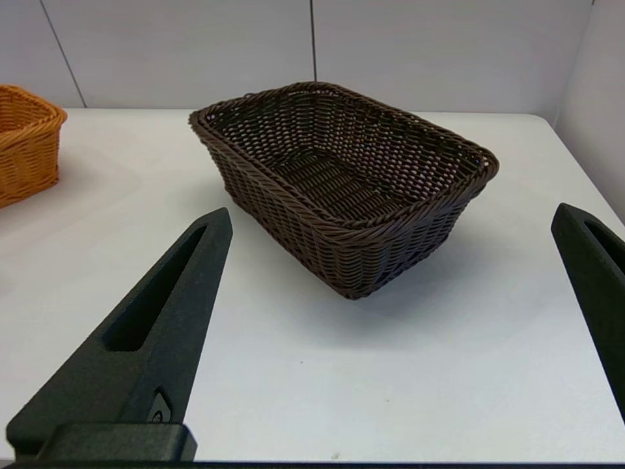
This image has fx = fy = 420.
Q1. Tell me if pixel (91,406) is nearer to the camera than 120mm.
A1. yes

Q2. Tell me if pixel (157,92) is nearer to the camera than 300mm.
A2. no

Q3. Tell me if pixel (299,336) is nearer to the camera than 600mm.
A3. yes

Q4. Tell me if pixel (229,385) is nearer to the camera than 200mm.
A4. no

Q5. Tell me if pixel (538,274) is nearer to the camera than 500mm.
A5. yes

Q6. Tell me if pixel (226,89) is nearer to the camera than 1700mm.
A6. yes

